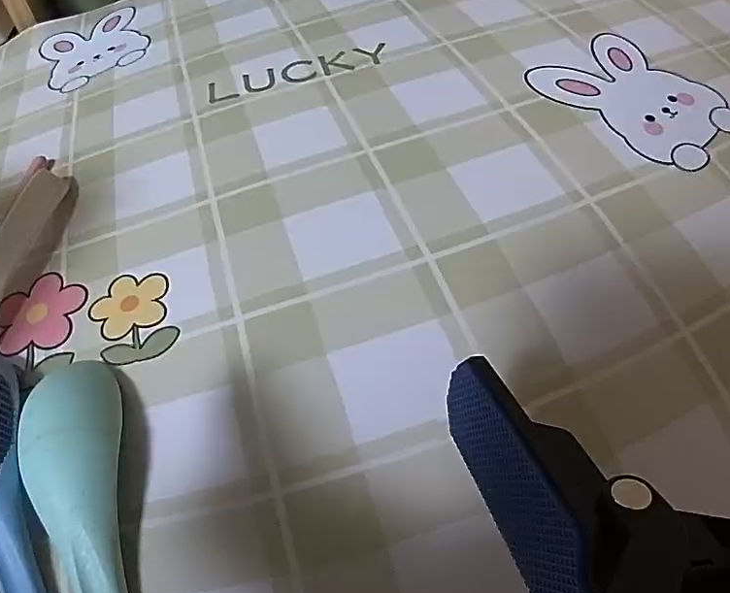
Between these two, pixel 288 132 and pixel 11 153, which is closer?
pixel 288 132

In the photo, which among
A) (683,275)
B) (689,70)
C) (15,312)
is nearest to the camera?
(683,275)

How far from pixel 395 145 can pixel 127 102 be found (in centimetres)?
15.1

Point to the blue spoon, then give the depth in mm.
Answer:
(17, 543), 140 mm

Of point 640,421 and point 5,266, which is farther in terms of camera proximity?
point 5,266

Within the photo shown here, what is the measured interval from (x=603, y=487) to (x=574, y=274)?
118mm

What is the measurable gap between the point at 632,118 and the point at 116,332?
0.223 metres

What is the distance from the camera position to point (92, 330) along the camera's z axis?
0.196 meters

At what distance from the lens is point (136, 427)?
172 millimetres

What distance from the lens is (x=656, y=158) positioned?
21.6cm

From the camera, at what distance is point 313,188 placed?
0.228 metres

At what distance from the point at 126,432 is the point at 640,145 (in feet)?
0.712

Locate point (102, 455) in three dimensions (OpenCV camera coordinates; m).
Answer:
(-0.071, 0.047, 0.154)

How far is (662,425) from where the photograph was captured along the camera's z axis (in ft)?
0.510

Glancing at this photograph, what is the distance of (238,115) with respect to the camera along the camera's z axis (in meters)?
0.264

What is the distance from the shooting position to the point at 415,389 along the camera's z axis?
0.566 feet

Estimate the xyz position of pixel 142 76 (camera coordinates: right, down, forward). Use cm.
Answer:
(-12.1, -12.2, 30.0)

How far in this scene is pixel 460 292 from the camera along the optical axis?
0.628 feet
